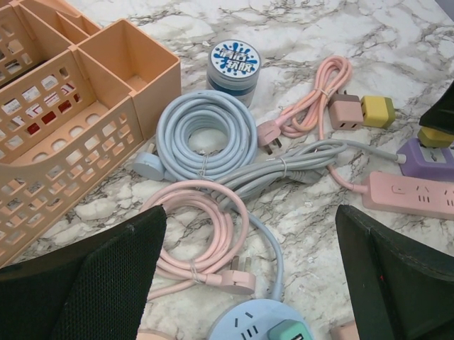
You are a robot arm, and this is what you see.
Dragging the pink power strip to the left in the image: toward the centre or away from the centre?
Answer: toward the centre
When a scanner sweeps this picture from top to bottom, does it reach the plug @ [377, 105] later than the pink power strip?
Answer: no
Which side of the frame should the arm head for if it wants to avoid the plug: right or left?
Answer: left
